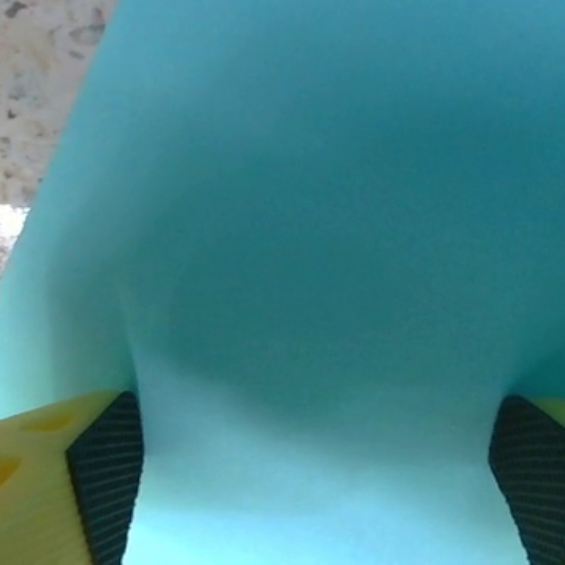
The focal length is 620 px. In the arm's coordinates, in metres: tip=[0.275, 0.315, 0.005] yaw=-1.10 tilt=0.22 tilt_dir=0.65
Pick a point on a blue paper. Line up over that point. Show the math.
Blue paper: at (443, 130)
Where the gripper would land: (326, 421)
Gap right in the image: about 0.016 m
Gap up in the image: about 0.045 m
Image right, in the arm's axes = (cos(yaw), sin(yaw)) = (cos(-1.10), sin(-1.10)) = (0.454, -0.891)
Image up, in the arm's axes = (-sin(yaw), cos(yaw)) = (0.891, 0.454)
Move = gap right * image right + gap up * image up = 0.016 * (0.454, -0.891) + 0.045 * (0.891, 0.454) = (0.047, 0.006) m
Target = tip + move = (0.275, 0.315) + (0.047, 0.006) = (0.322, 0.321) m
Length of the move = sqrt(0.047^2 + 0.006^2) = 0.047 m
Lined up already (within 0.02 m)? 0.047 >= 0.02, so no
